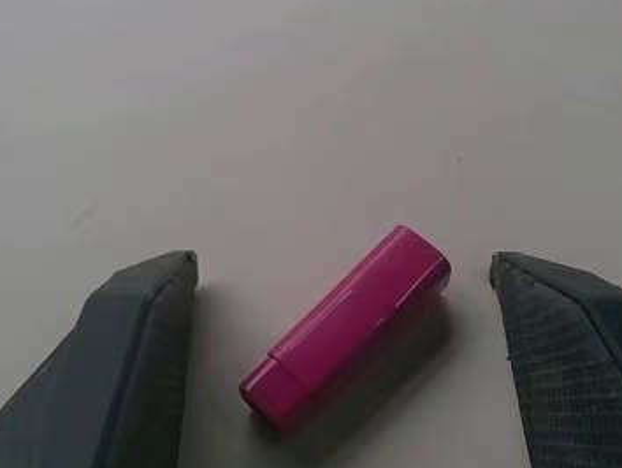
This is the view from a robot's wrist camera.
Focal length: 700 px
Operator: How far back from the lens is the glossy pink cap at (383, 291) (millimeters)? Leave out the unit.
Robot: 93
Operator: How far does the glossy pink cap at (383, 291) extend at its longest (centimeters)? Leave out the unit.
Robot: 3
